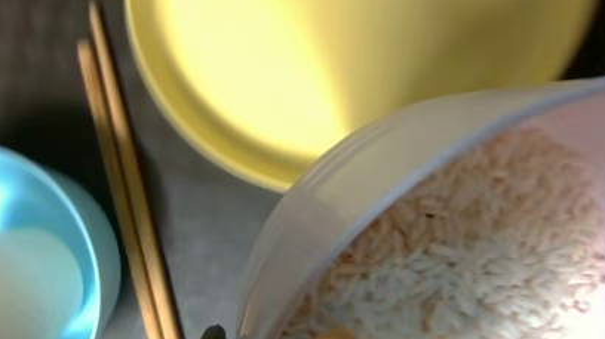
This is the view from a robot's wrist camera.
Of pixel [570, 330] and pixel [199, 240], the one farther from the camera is pixel [199, 240].
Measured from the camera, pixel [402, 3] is 0.219 metres away.
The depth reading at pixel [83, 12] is 0.229 metres.
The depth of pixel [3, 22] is 0.232 metres.
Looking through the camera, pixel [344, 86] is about 0.222 metres away.
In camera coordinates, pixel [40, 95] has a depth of 0.232 metres.
